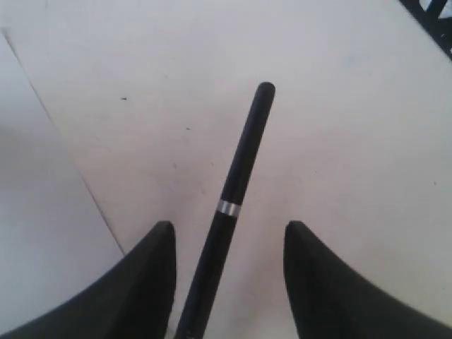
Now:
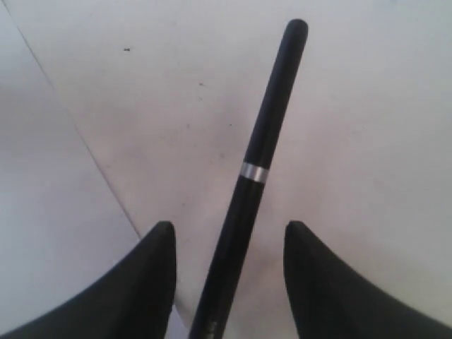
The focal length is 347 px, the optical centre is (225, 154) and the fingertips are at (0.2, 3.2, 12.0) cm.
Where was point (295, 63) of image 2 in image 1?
[264, 119]
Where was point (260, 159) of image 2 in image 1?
[234, 197]
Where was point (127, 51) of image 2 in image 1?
[124, 100]
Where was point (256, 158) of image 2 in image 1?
[230, 196]
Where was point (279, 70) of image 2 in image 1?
[250, 125]
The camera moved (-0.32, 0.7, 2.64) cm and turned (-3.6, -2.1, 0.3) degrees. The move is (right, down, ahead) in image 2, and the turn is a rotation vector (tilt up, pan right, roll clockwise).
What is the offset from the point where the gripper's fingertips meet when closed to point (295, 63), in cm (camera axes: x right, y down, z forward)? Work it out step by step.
In image 1: (264, 119)
Lens distortion: small
With the camera's turn undone = (264, 119) rotated by (3.6, 2.1, -0.3) degrees = (277, 96)
Parallax in y = 96 - 63 = 33 px
Pixels from centre = 96 - 154 = -58 px
Depth = (focal length * move down - pixels from centre * move ahead) / parallax = (347 * 0.7 - (-58) * 2.64) / 33 = (242.9 - (-153.12)) / 33 = 396.02 / 33 = 12.0 cm
Right of the camera = (x - centre x) * depth / focal length = (295 - 225) * 12.0 / 347 = 2.4 cm
Down from the camera = (y - centre y) * depth / focal length = (63 - 154) * 12.0 / 347 = -3.1 cm
Offset = (right, down, depth) - fingertips = (2.4, -3.1, 12.0) - (0.2, 3.2, 12.0) = (2.2, -6.3, 0.0) cm
Would the fingertips close on that exact spot? no
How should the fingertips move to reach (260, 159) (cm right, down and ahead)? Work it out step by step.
In image 1: (234, 197)
Lens distortion: small
With the camera's turn undone = (234, 197) rotated by (3.6, 2.1, -0.3) degrees = (247, 175)
Parallax in y = 175 - 159 = 16 px
Pixels from centre = 175 - 154 = 21 px
Depth = (focal length * move down - pixels from centre * move ahead) / parallax = (347 * 0.7 - 21 * 2.64) / 16 = (242.9 - 55.44) / 16 = 187.46 / 16 = 11.7 cm
Right of the camera = (x - centre x) * depth / focal length = (260 - 225) * 11.7 / 347 = 1.2 cm
Down from the camera = (y - centre y) * depth / focal length = (159 - 154) * 11.7 / 347 = 0.2 cm
Offset = (right, down, depth) - fingertips = (1.2, 0.2, 11.7) - (0.2, 3.2, 12.0) = (1.0, -3.0, -0.3) cm
Would the fingertips close on that exact spot? no
